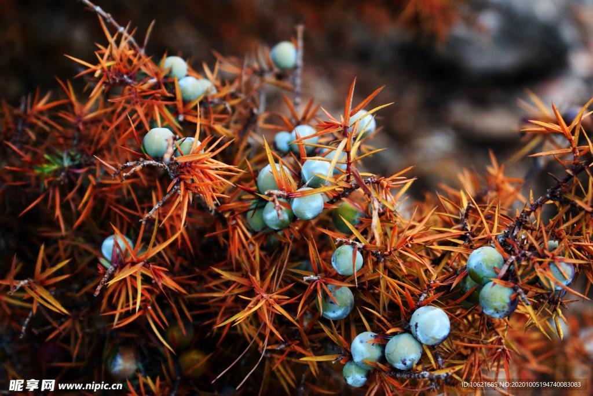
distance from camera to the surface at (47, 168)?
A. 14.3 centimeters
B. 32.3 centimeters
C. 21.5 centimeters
A

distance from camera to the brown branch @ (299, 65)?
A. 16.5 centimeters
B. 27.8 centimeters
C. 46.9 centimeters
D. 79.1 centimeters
A

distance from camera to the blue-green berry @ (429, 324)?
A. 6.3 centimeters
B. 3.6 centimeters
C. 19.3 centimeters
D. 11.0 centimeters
D

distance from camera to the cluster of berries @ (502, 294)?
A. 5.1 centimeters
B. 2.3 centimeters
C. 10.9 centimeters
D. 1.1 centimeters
C

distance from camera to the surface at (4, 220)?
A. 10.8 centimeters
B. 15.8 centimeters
B

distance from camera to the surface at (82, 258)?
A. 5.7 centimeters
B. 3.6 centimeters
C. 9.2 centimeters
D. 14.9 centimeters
D

